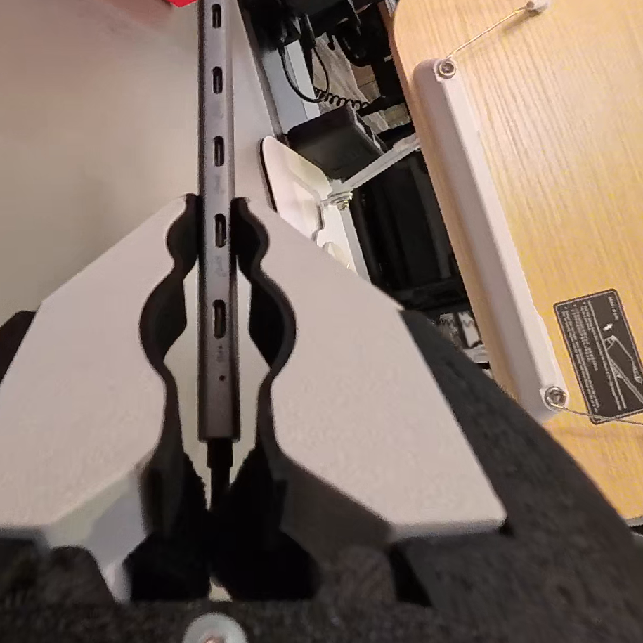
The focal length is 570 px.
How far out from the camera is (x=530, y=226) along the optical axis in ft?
1.17

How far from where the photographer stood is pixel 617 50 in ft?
1.23

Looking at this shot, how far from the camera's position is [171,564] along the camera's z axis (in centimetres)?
8.9

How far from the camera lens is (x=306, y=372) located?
0.09 metres

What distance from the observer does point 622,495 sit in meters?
0.36

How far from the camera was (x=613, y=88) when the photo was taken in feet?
1.22

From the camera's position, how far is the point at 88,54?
228mm

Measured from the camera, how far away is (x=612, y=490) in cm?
35.8

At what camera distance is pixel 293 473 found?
7.2cm
